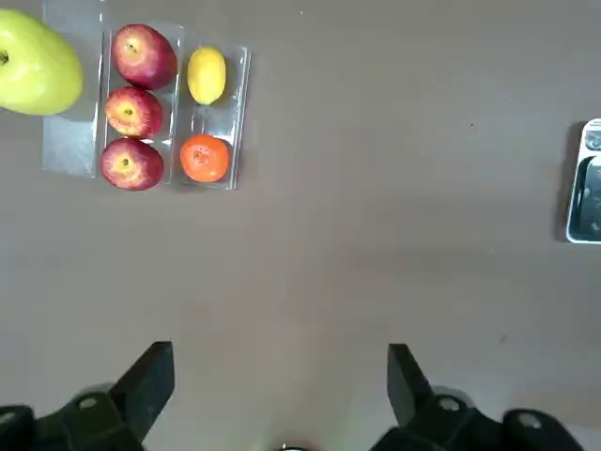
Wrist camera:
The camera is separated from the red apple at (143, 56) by 499mm.
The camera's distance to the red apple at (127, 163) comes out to 533mm.
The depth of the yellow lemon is 539mm.
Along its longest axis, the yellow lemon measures 82mm.
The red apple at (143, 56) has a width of 83mm.
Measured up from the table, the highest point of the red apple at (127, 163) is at 119mm.
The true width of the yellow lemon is 57mm.
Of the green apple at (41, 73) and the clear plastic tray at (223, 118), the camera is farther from the clear plastic tray.
